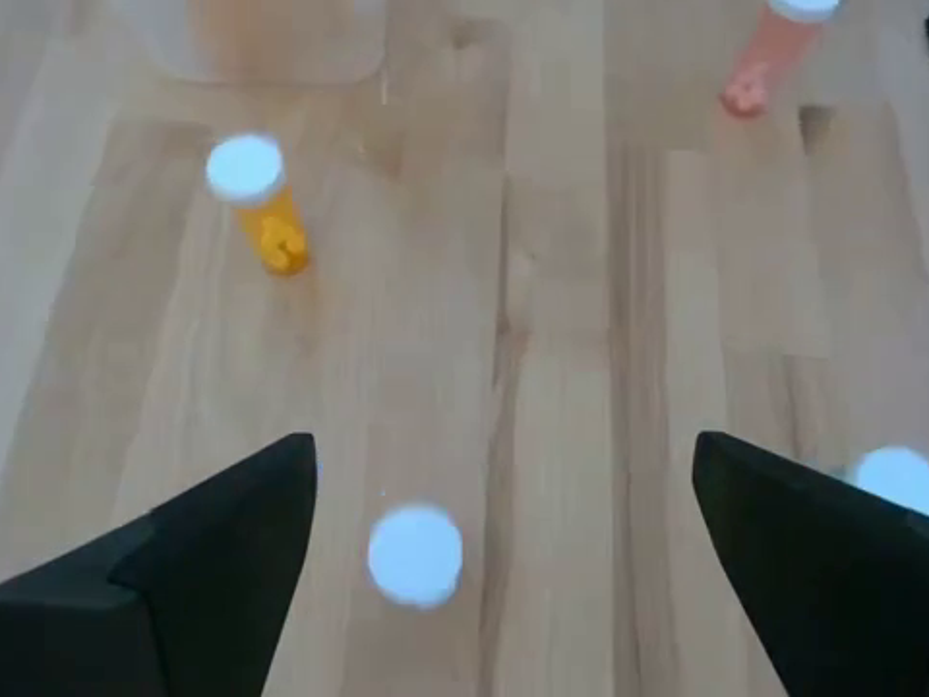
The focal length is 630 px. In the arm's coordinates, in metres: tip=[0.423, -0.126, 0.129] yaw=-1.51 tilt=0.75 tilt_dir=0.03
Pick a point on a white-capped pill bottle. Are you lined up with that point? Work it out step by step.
White-capped pill bottle: pixel (411, 554)
Spot straight below the gripper: (470, 544)
Gap right in the picture: about -0.020 m
Gap up in the picture: about -0.009 m
Picture right, in the arm's axes = (cos(yaw), sin(yaw)) = (cos(-1.51), sin(-1.51)) = (0.061, -0.998)
Picture up, in the arm's axes = (-sin(yaw), cos(yaw)) = (0.998, 0.061)
Move = gap right * picture right + gap up * picture up = -0.020 * (0.061, -0.998) + (-0.009) * (0.998, 0.061) = (-0.010, 0.019) m
New position = tip + move = (0.423, -0.126) + (-0.010, 0.019) = (0.413, -0.107) m
Distance to move = sqrt((-0.010)^2 + 0.019^2) = 0.021 m
Lined up (within 0.02 m)? 0.021 >= 0.02, so no
